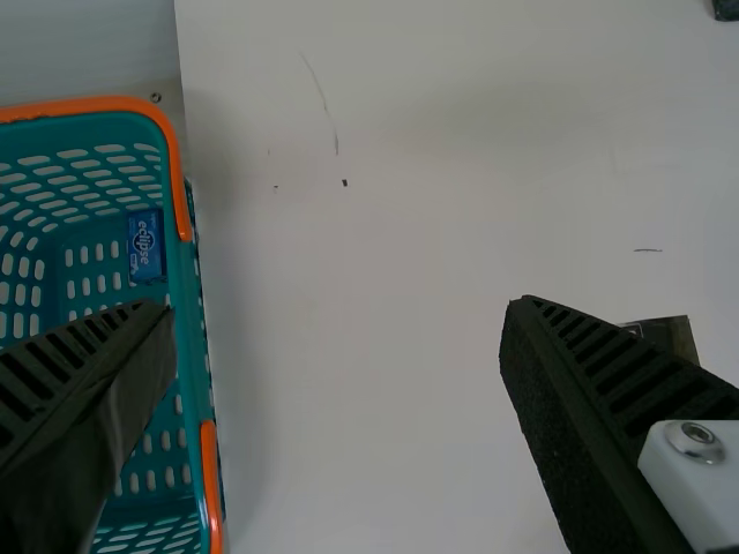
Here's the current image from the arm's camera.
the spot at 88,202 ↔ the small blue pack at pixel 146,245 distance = 7.0cm
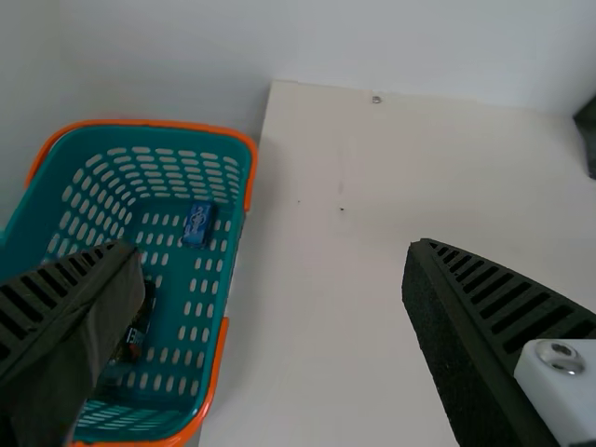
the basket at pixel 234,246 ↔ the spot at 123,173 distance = 27.5cm
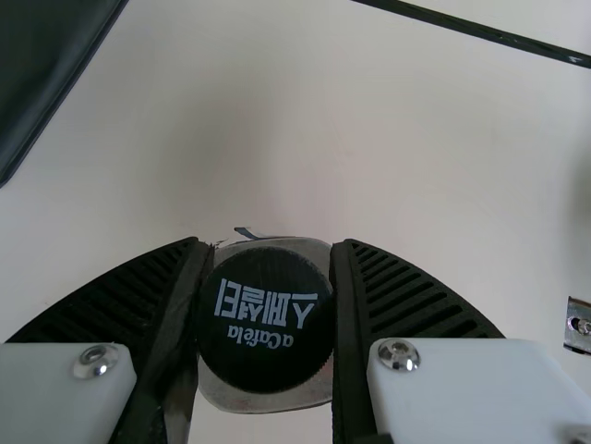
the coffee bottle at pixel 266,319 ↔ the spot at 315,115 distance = 23.0cm
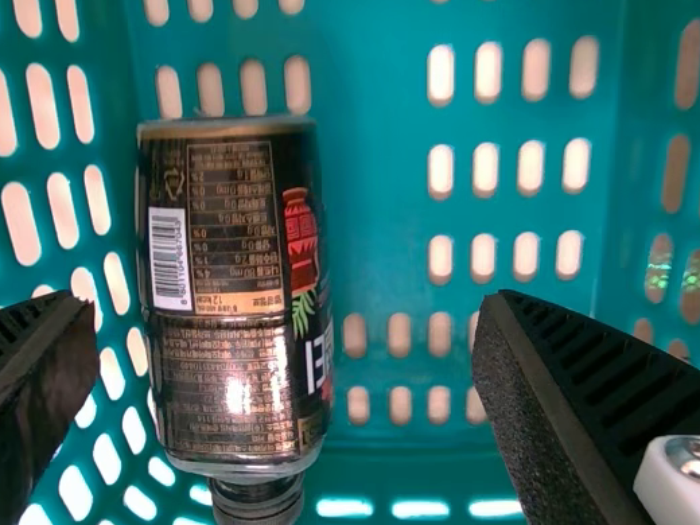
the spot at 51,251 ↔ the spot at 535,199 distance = 18.1cm
